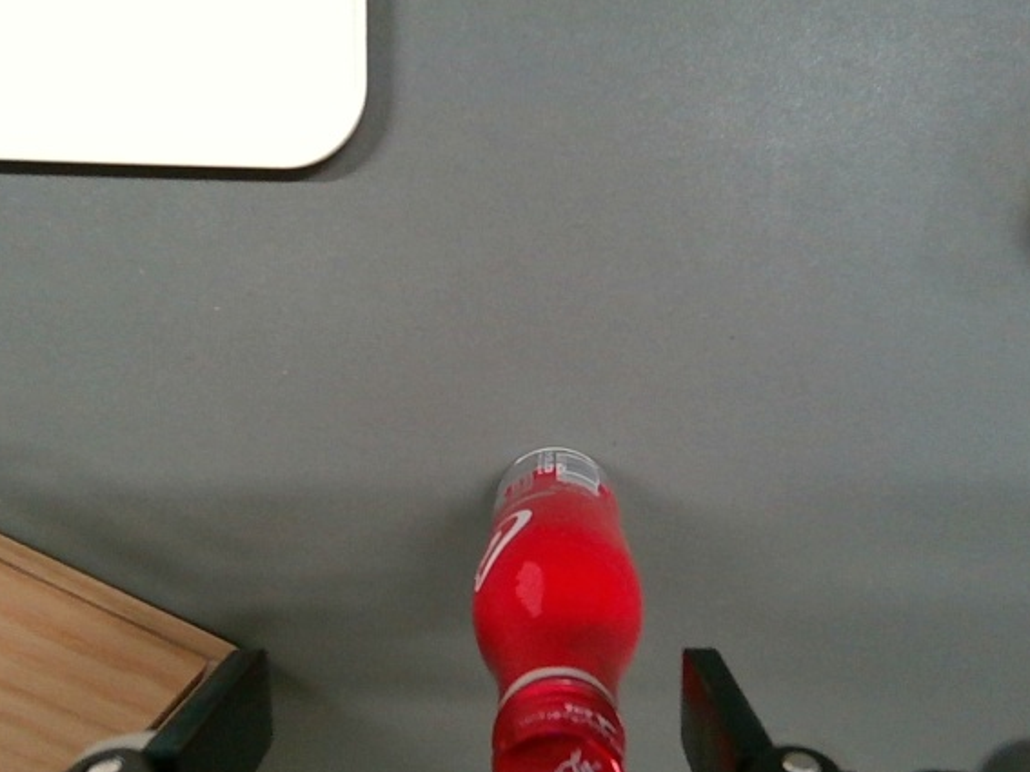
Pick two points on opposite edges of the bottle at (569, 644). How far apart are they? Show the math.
True size ≈ 4.3 cm
Opposite edges: (478, 644), (638, 644)
Size in the image = 638 - 478 = 160 px
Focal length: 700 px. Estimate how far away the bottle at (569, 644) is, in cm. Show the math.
Distance from the camera = focal length · true size / size in the image = 700 · 4.3 / 160 = 18.8 cm
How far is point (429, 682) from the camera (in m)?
0.336
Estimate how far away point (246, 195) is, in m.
0.293
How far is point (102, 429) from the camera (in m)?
0.314
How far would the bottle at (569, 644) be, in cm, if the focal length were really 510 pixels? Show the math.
Distance from the camera = focal length · true size / size in the image = 510 · 4.3 / 160 = 13.7 cm
